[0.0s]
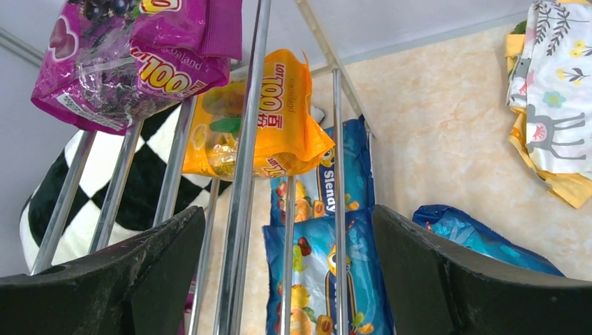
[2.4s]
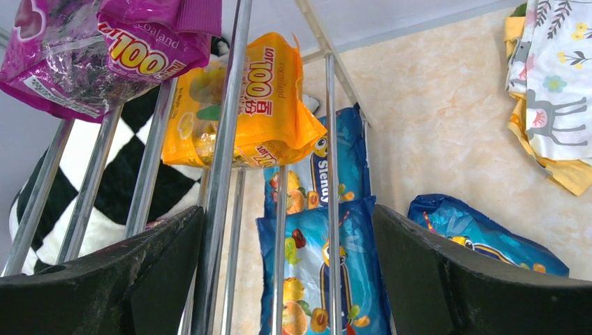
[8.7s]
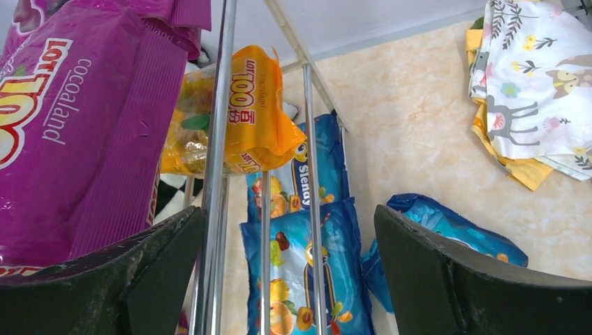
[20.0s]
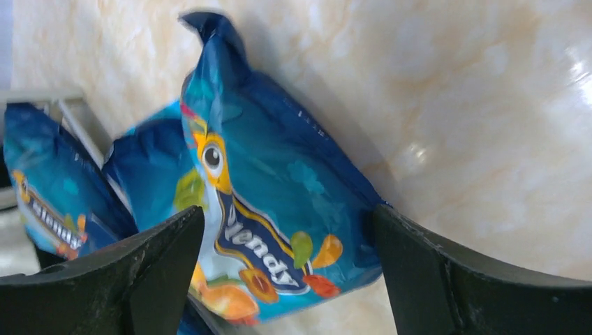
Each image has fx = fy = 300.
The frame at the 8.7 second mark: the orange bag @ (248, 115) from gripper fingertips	16.9 cm
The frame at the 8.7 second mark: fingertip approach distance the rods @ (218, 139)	4.3 cm
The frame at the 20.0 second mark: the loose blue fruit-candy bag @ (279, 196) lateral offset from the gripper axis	left by 0.4 cm
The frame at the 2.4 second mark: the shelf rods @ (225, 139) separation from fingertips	4.8 cm
